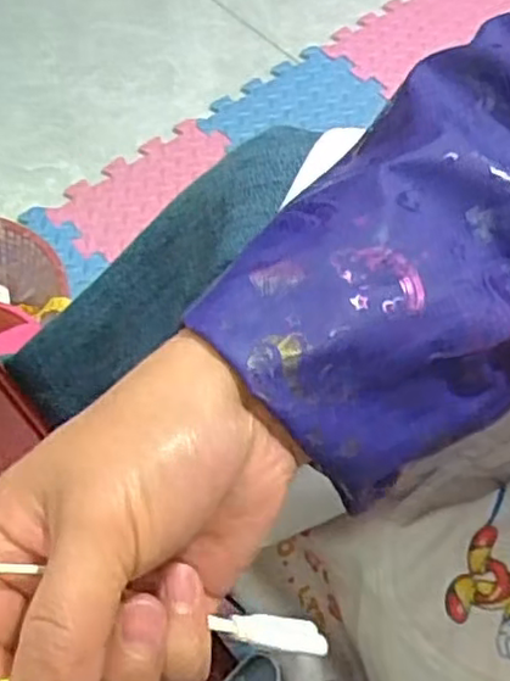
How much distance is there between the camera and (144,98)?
3.744ft

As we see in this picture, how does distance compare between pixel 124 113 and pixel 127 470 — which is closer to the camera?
pixel 127 470

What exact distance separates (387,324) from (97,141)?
0.95 metres

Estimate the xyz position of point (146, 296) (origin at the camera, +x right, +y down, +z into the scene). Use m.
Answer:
(-0.062, -0.025, 0.433)

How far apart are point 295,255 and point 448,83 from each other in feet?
0.31

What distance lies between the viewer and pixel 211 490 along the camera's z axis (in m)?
0.21

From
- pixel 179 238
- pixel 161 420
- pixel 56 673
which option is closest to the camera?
pixel 56 673

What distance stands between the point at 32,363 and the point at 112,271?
98mm

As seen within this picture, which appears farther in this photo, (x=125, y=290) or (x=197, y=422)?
(x=125, y=290)

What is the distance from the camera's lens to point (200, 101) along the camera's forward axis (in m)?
1.16

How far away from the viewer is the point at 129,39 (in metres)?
1.17

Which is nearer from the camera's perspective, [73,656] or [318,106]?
[73,656]

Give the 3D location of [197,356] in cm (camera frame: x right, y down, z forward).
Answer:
(-1.7, 0.4, 22.7)

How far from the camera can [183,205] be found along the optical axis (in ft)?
1.32

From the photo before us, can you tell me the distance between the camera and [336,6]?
4.187 feet

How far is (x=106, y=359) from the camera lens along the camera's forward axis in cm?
46.9

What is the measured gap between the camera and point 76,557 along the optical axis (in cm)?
19.3

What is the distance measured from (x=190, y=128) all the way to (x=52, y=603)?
39.55 inches

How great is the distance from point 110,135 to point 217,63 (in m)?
0.23

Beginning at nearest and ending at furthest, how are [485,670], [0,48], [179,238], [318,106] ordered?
[485,670] → [179,238] → [0,48] → [318,106]

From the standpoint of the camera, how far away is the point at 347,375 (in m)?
0.23

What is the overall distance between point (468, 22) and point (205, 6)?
47.5cm

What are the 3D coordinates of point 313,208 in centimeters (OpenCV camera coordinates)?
(1.9, -4.3, 25.0)
